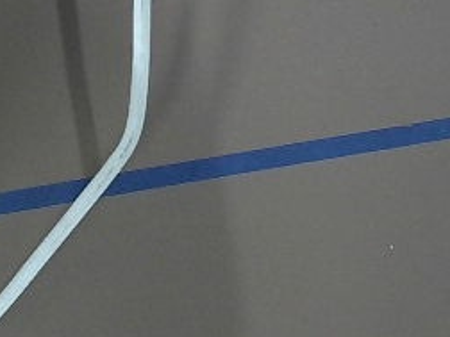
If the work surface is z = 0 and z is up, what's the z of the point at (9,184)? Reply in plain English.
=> It's 0.0 inches up.
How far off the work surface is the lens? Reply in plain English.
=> The camera is at 15.1 inches.
